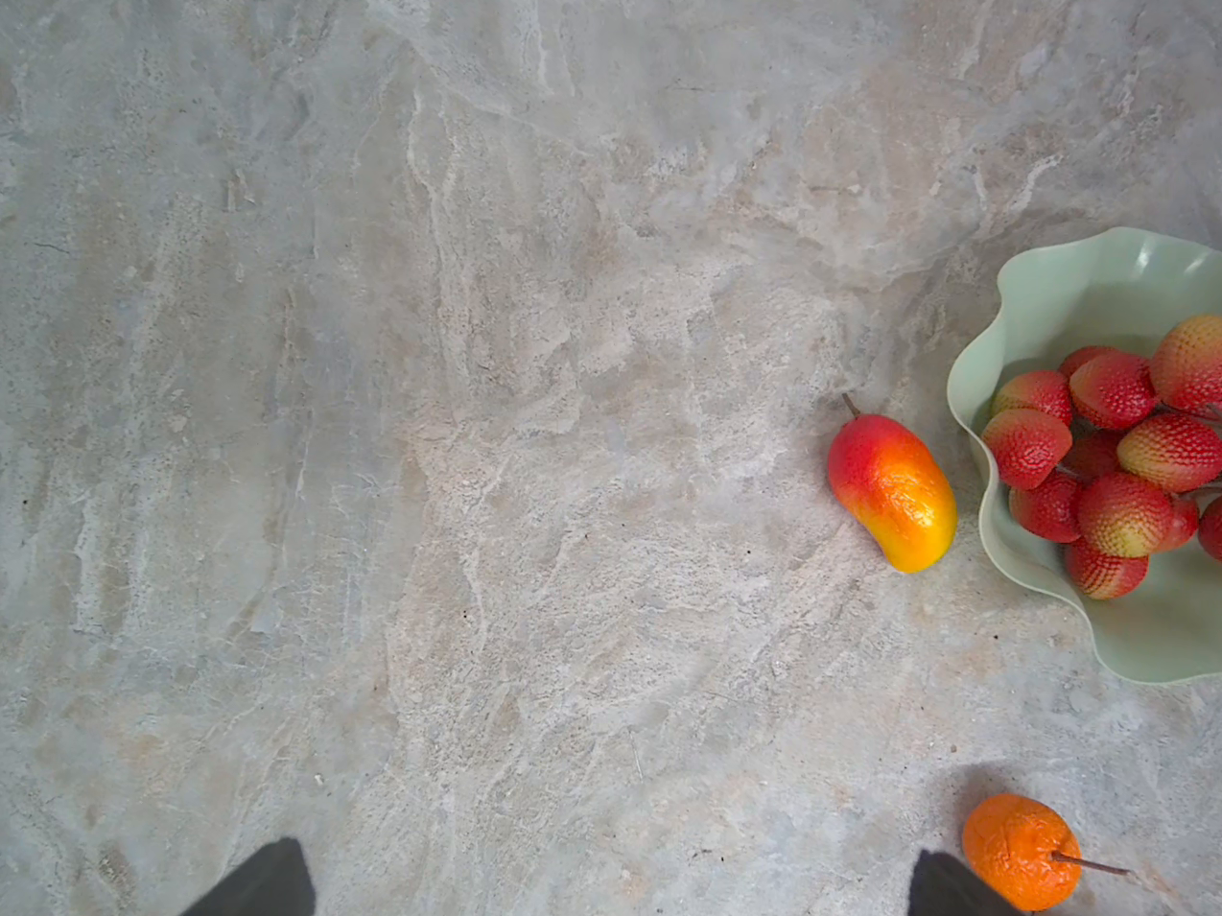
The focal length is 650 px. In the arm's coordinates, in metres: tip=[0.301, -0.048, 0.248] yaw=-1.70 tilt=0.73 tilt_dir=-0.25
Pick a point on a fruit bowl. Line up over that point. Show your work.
Fruit bowl: pixel (1109, 288)
Spot straight below the gripper: (570, 713)
Error right in the image ≈ 0.307 m
Error up in the image ≈ 0.219 m
Image right, in the arm's axes = (cos(yaw), sin(yaw)) = (cos(-1.70), sin(-1.70)) = (-0.129, -0.992)
Image up, in the arm's axes = (-sin(yaw), cos(yaw)) = (0.992, -0.129)
Move = error right · image right + error up · image up = 0.307 · (-0.129, -0.992) + 0.219 · (0.992, -0.129) = (0.178, -0.333) m
Target = tip + move = (0.301, -0.048) + (0.178, -0.333) = (0.479, -0.381) m
Distance to move = √(0.178² + (-0.333)²) = 0.378 m
Lined up before the move (within 0.02 m)? 0.378 ≥ 0.02, so no
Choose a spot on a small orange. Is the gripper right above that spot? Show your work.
Small orange: pixel (1019, 832)
Spot straight below the gripper: (570, 713)
Error right in the image ≈ 0.223 m
Error up in the image ≈ -0.054 m
Image right, in the arm's axes = (cos(yaw), sin(yaw)) = (cos(-1.70), sin(-1.70)) = (-0.129, -0.992)
Image up, in the arm's axes = (-sin(yaw), cos(yaw)) = (0.992, -0.129)
Move = error right · image right + error up · image up = 0.223 · (-0.129, -0.992) + (-0.054) · (0.992, -0.129) = (-0.082, -0.214) m
Target = tip + move = (0.301, -0.048) + (-0.082, -0.214) = (0.219, -0.262) m
Distance to move = √((-0.082)² + (-0.214)²) = 0.229 m
Lined up (within 0.02 m)? 0.229 ≥ 0.02, so no
